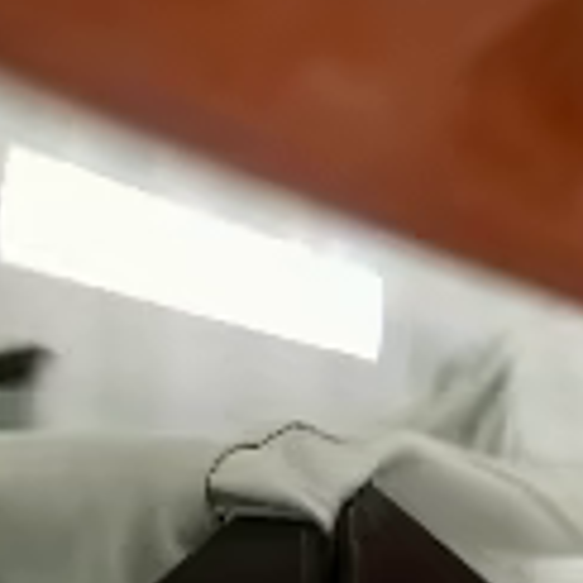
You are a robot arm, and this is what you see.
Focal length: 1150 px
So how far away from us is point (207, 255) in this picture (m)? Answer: Approximately 0.670 m.
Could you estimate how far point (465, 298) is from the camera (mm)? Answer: Its depth is about 804 mm.
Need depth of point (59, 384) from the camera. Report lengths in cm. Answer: Close to 57.2 cm.
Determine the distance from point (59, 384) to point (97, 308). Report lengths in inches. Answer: 2.0 in or so.
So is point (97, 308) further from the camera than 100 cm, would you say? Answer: no
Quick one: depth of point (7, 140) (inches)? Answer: It's 24.0 in away.
